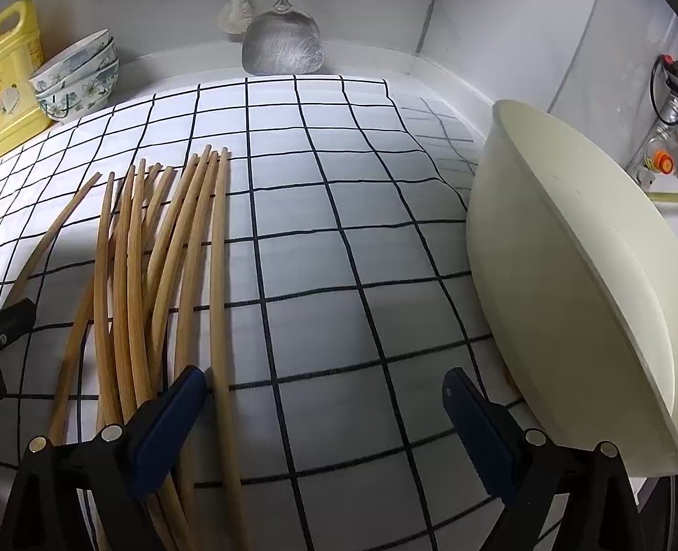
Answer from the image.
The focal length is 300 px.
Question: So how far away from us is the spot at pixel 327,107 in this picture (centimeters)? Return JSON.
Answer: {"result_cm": 24.8}

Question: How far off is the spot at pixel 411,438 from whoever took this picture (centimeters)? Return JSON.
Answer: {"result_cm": 10.9}

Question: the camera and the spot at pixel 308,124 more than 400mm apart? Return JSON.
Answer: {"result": false}

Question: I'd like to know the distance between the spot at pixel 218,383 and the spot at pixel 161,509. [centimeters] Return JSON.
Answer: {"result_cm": 5.9}

